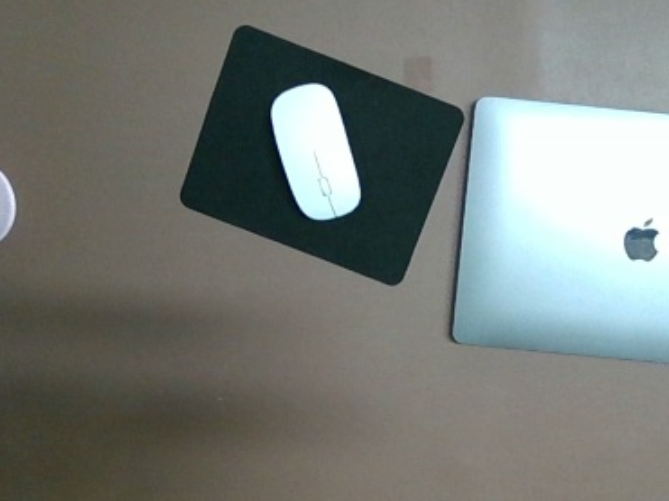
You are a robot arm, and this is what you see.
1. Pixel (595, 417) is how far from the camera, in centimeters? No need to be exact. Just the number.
59
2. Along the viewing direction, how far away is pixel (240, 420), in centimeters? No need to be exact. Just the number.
64
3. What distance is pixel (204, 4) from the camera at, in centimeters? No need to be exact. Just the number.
62
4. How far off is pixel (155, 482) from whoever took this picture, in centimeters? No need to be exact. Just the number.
65
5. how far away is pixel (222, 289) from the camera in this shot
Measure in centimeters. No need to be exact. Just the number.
63
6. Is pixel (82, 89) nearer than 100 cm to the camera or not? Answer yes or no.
Yes.
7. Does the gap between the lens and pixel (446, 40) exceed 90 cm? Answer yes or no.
No.
